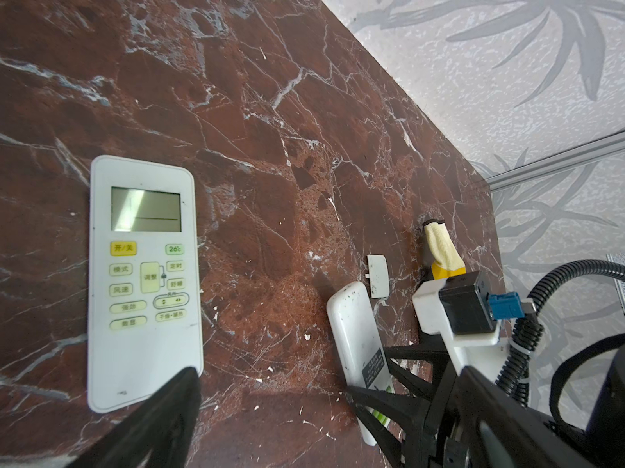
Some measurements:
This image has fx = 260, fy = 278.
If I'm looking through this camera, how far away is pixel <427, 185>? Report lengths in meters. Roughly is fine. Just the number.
0.47
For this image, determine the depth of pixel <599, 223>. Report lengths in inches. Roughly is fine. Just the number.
23
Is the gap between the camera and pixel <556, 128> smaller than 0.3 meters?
Nope
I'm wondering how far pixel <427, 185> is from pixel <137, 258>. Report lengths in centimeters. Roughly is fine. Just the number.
45
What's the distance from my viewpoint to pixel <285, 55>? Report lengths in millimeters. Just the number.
300
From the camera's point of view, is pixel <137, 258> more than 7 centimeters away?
Yep
